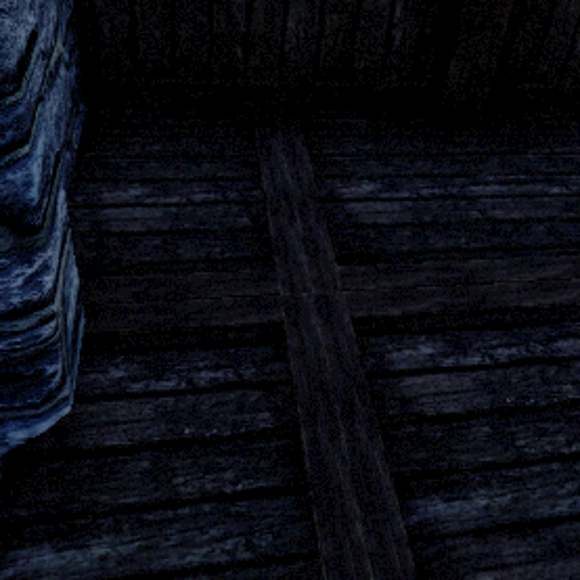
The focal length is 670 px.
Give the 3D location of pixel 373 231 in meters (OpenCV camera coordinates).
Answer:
(0.47, -0.34, 3.68)

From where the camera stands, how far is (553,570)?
251 centimetres

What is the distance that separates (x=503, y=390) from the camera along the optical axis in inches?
119

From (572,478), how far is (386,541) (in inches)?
31.9

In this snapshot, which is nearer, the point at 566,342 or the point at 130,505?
the point at 130,505

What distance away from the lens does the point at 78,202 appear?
3679 mm

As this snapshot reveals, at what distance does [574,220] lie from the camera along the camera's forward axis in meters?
3.88

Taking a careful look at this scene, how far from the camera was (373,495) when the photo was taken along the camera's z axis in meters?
2.62

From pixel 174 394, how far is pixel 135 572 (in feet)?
2.17

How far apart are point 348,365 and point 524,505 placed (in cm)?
85

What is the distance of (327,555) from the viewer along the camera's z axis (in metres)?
2.47

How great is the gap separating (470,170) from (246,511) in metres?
2.54

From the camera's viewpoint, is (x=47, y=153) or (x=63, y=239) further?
(x=63, y=239)

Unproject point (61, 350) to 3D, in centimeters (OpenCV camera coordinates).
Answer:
(-72, 17, 230)

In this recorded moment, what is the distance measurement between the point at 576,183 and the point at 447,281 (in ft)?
4.72

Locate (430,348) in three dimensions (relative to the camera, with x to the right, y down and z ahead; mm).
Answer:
(652, 241, 3144)

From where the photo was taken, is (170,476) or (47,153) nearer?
(47,153)

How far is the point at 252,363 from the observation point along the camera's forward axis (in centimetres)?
303

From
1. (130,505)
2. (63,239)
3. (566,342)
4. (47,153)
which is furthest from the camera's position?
(566,342)

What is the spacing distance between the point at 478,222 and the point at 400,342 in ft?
3.47

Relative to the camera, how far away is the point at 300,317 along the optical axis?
318 cm

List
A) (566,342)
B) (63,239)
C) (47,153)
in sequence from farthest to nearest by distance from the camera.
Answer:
(566,342) > (63,239) > (47,153)

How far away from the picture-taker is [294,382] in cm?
293
